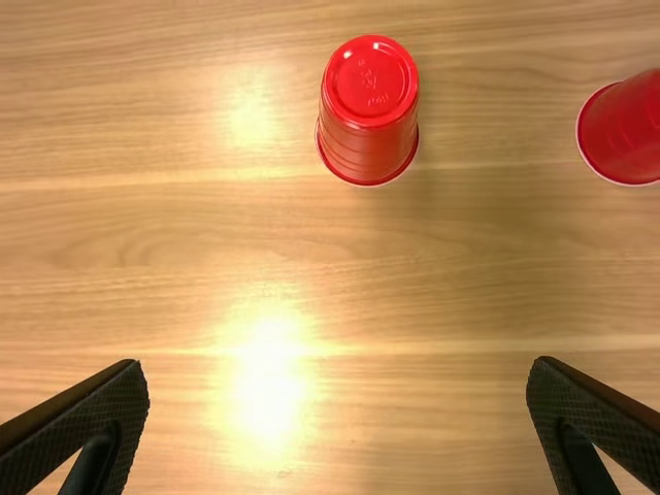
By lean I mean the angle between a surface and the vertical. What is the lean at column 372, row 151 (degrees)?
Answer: 7
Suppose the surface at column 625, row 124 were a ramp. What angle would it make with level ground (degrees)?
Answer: 82
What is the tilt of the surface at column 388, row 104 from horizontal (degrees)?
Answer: 1
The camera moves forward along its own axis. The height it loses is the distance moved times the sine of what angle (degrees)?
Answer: 86
